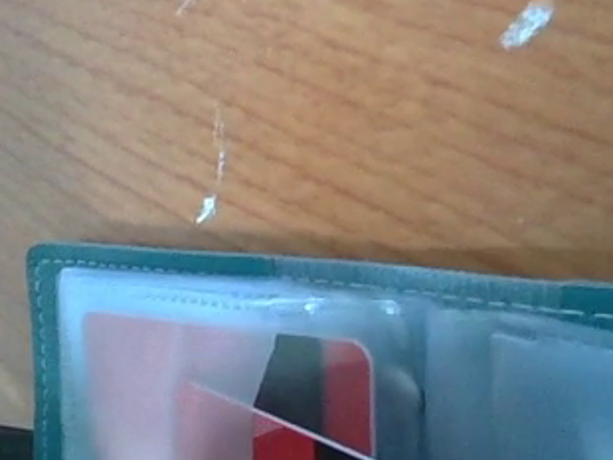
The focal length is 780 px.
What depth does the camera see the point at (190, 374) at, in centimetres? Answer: 10.6 centimetres.
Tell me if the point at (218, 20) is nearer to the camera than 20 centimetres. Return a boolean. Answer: True
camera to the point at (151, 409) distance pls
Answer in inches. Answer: 4.4 inches.
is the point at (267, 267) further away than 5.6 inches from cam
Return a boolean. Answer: False
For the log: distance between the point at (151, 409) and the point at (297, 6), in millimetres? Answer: 61 millimetres.
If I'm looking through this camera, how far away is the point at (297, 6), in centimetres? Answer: 10.4 centimetres.
